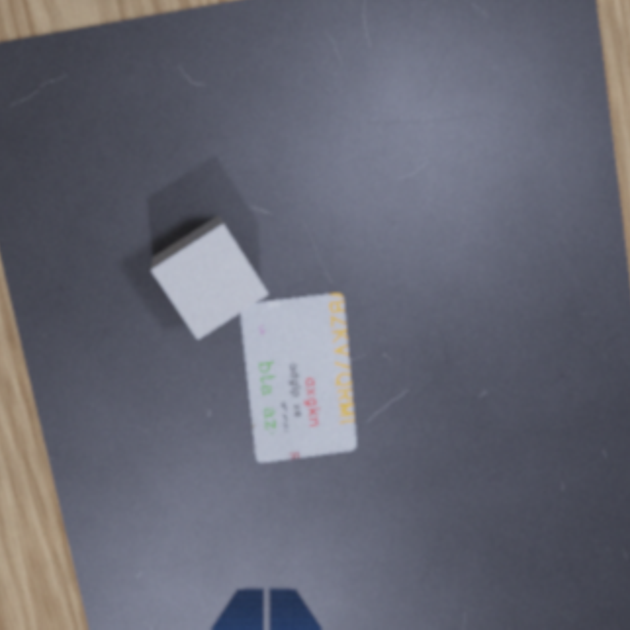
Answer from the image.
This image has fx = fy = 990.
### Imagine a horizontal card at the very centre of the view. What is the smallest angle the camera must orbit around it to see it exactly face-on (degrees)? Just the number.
14

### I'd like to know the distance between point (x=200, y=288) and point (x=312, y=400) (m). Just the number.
0.098

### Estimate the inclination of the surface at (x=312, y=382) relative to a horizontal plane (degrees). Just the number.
0

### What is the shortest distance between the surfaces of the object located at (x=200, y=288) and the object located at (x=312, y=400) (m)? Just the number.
0.006

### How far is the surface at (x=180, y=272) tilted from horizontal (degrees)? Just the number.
0

